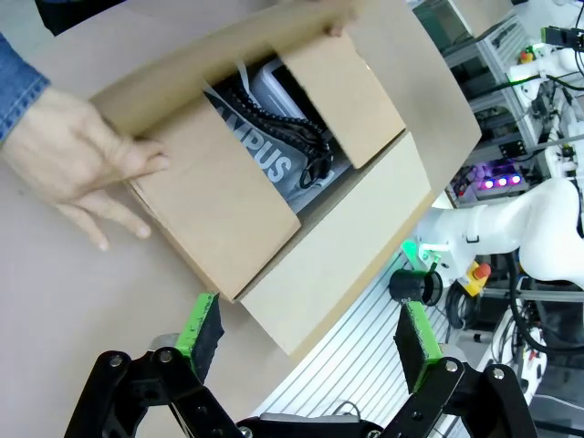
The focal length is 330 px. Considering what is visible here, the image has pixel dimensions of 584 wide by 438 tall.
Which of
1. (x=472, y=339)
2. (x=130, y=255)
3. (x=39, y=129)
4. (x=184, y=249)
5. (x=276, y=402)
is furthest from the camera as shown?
(x=472, y=339)

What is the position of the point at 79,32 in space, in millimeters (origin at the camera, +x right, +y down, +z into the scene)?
(-300, -271, 342)

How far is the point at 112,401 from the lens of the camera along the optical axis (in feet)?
0.245

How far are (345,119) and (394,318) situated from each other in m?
0.549

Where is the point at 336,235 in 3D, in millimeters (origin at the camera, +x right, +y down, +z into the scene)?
(52, 14, 392)

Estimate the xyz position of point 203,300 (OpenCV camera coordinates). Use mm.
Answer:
(-36, 31, 129)

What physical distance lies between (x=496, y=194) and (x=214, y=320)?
252.5 cm

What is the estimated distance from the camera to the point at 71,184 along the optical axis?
0.232 m

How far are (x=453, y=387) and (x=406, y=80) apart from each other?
68.0 centimetres

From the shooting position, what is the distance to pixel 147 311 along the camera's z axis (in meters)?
0.375

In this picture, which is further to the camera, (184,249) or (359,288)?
(359,288)

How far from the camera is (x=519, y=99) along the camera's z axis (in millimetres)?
1239

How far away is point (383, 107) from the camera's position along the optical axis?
1.440 ft

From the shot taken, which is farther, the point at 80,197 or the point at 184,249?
the point at 184,249

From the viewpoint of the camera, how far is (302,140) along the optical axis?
1.233ft

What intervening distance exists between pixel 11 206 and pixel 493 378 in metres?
0.464

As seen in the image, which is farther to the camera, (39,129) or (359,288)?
(359,288)

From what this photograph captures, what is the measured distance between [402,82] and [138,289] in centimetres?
61.6

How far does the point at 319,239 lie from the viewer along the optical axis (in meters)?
0.378

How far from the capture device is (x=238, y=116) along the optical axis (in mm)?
349

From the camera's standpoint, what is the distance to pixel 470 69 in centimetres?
155.6

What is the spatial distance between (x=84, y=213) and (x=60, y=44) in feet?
0.882

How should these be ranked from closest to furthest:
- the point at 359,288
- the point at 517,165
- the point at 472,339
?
the point at 359,288
the point at 472,339
the point at 517,165
